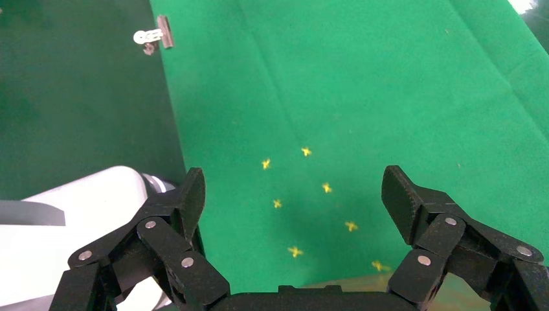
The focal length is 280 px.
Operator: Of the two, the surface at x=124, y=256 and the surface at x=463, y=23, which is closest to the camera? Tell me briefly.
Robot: The surface at x=124, y=256, by the look of it.
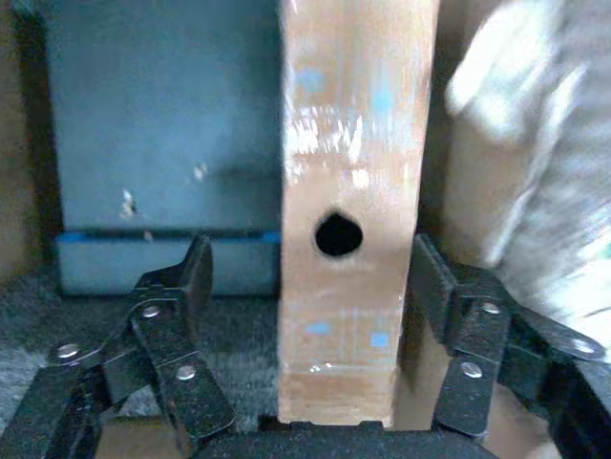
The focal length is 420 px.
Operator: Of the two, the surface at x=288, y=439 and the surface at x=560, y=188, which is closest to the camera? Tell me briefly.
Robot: The surface at x=288, y=439, by the look of it.
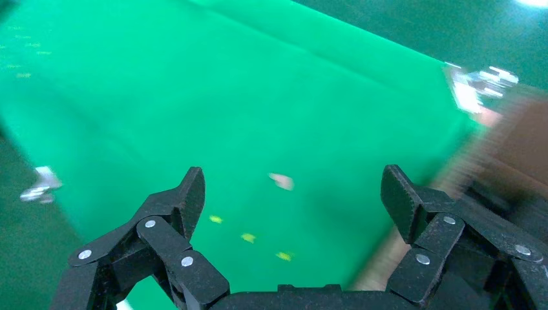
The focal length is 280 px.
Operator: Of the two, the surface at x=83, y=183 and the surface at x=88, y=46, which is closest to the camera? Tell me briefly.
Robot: The surface at x=83, y=183, by the look of it.
